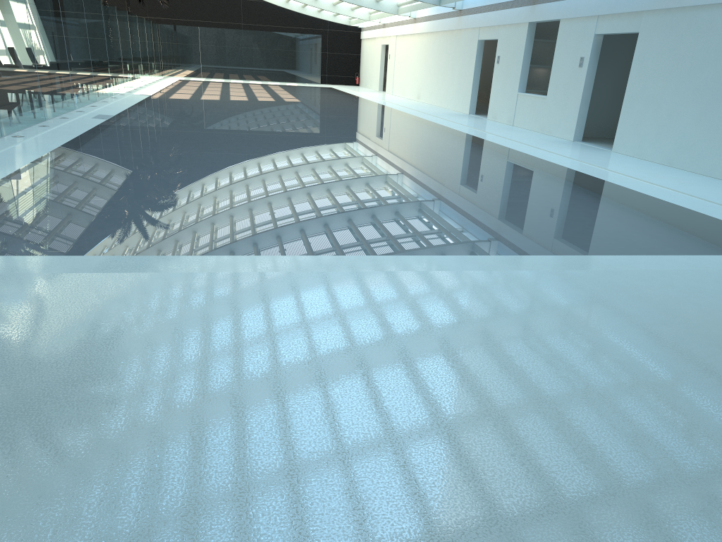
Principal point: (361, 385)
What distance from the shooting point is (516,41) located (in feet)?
57.6

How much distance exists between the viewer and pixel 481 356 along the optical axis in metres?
3.51

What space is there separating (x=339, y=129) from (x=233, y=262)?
1118cm

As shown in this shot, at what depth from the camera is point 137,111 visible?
52.7ft

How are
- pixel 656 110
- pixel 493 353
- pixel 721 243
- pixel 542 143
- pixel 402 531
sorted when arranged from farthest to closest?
pixel 542 143 > pixel 656 110 > pixel 721 243 > pixel 493 353 > pixel 402 531

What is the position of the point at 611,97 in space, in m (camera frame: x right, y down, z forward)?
(6.36, -7.32, 15.61)

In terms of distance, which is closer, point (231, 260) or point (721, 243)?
point (231, 260)

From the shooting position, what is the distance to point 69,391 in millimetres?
2914

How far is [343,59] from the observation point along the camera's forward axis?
38.3 metres

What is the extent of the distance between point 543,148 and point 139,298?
11.5 m

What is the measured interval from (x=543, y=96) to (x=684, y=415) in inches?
614

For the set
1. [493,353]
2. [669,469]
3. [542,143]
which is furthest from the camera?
[542,143]

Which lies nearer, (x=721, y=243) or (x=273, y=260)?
(x=273, y=260)

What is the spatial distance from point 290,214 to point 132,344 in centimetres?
363

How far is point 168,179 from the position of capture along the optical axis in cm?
800

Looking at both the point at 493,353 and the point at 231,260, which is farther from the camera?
the point at 231,260

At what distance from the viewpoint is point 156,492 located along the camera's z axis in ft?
7.49

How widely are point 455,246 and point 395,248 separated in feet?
1.94

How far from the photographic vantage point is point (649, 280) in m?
5.01

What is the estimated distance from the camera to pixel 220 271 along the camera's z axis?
15.4 feet

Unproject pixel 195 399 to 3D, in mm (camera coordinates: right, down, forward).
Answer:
(-782, 68, 2908)

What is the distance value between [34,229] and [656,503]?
5485mm

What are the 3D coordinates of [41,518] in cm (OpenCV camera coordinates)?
(-110, 46, 213)
